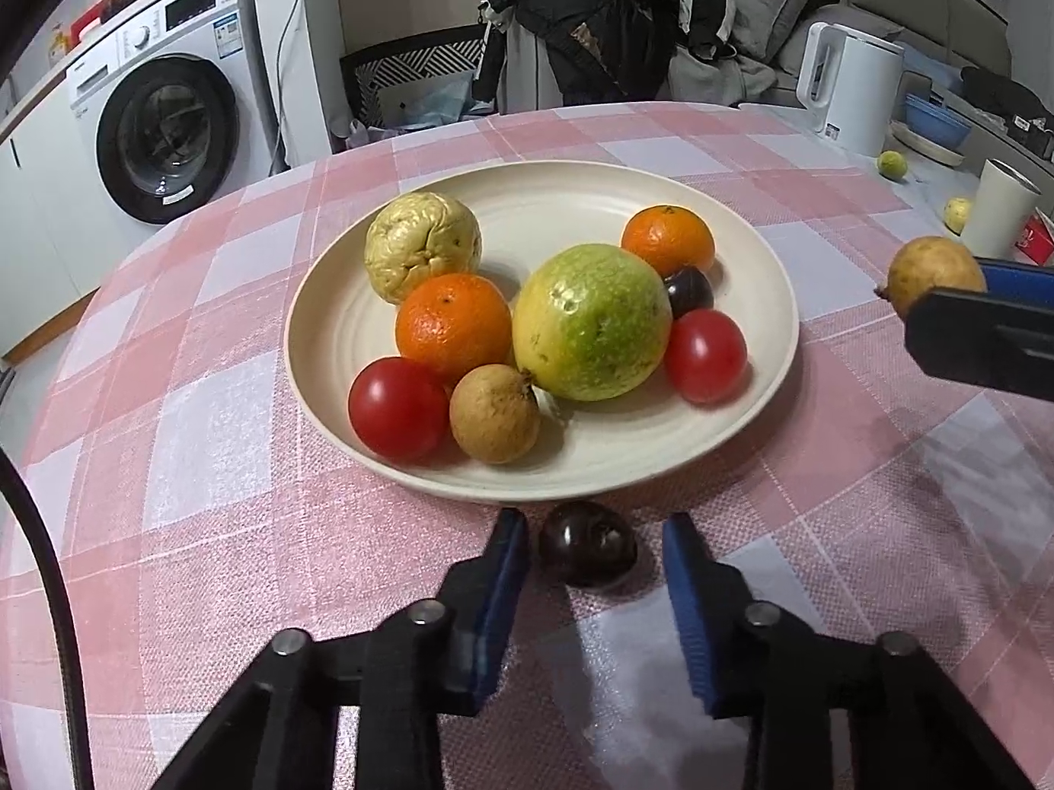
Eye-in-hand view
- What's nearer the camera in this picture, the checked tabletop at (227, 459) or the dark plum?
= dark plum
- How wide is the dark plum, for grasping purposes? In meters, please. Number only.
= 0.029
